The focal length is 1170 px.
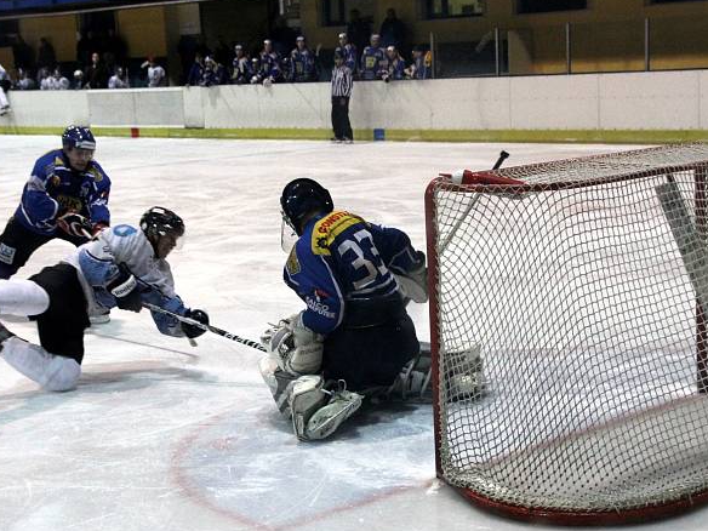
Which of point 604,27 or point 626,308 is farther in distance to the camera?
point 604,27

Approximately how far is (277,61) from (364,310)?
17.5m

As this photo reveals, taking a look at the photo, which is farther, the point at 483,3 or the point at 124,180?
the point at 483,3

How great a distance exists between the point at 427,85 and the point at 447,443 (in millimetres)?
15466

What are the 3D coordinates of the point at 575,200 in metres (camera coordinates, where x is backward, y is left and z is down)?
(-3.81, -0.71, -0.21)

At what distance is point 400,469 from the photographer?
3954 mm

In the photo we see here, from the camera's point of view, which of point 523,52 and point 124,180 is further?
point 523,52

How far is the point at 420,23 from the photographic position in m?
21.1

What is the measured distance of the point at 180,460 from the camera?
164 inches

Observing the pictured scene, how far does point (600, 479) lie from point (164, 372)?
2489 millimetres

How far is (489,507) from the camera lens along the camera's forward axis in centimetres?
354

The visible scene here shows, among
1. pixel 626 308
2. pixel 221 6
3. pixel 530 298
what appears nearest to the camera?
pixel 530 298

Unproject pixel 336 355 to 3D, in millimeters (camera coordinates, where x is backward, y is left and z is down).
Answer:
(-4369, 66, 337)

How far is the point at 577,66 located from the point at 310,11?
24.4ft

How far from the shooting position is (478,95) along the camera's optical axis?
1822 centimetres

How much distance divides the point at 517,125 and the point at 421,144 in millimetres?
1501

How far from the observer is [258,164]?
53.0 ft

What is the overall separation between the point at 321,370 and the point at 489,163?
1011 centimetres

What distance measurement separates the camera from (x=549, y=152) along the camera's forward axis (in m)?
15.5

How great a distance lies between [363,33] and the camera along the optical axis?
20.7m

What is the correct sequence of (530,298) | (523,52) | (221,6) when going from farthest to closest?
(221,6) → (523,52) → (530,298)

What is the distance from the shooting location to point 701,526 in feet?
11.1

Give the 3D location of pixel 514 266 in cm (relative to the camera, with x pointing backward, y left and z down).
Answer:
(-402, -55, 0)
